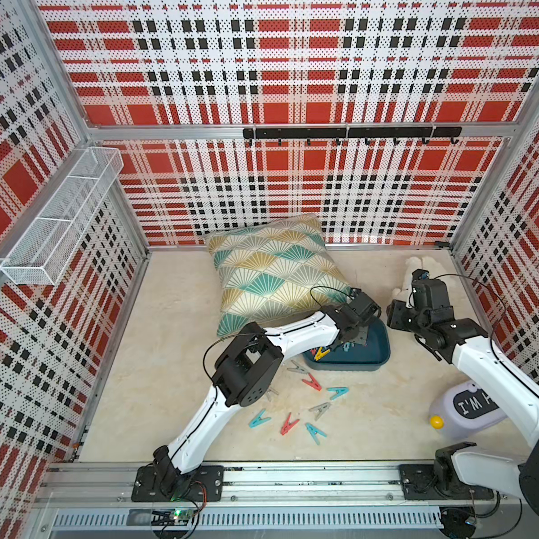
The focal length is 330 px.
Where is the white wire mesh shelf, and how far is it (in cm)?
(44, 252), 70.6 cm
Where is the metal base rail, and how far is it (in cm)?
(265, 501), 74.0 cm
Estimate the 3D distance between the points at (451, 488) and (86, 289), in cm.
103.2
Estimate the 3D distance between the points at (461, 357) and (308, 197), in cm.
74.4
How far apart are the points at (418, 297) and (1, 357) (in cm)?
84.3
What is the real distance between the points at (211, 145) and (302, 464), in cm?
89.3
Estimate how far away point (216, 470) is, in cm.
76.4
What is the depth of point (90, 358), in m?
0.95
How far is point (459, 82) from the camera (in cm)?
83.9
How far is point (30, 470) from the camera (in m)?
0.72
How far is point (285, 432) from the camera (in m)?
0.82
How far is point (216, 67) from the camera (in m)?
0.81
